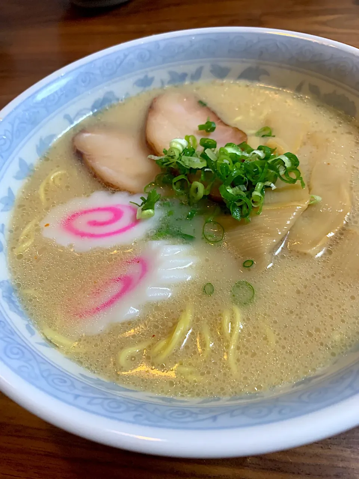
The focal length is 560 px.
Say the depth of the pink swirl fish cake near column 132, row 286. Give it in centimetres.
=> approximately 20.7 cm
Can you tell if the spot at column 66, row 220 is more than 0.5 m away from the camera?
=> no
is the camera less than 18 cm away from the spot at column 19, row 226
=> no
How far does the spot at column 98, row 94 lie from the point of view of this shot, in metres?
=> approximately 0.264 m
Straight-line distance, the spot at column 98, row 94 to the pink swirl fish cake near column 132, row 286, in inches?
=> approximately 4.1 in
